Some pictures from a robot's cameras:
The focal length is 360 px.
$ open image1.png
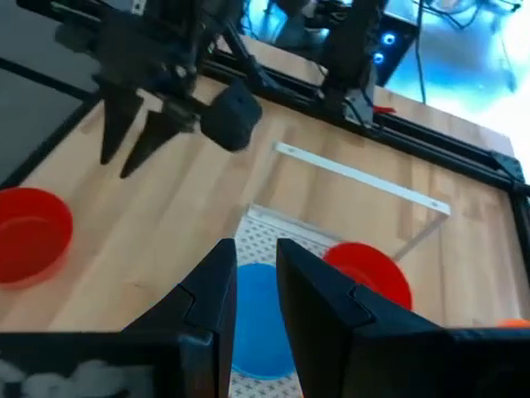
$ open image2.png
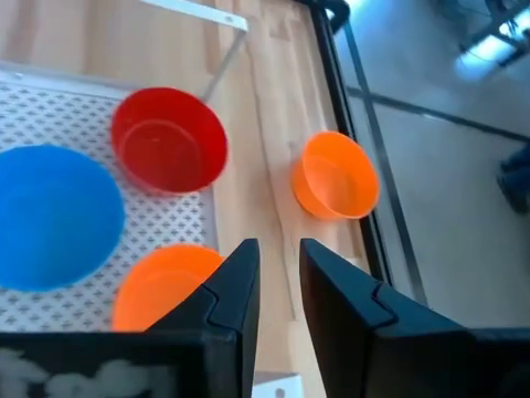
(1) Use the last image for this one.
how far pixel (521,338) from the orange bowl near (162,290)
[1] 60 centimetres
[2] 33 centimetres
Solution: [2] 33 centimetres
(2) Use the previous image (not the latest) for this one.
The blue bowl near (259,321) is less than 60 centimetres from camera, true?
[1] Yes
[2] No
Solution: [1] Yes
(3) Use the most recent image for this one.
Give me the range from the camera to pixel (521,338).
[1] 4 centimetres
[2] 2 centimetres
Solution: [1] 4 centimetres
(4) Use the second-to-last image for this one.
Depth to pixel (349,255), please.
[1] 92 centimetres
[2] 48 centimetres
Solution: [2] 48 centimetres
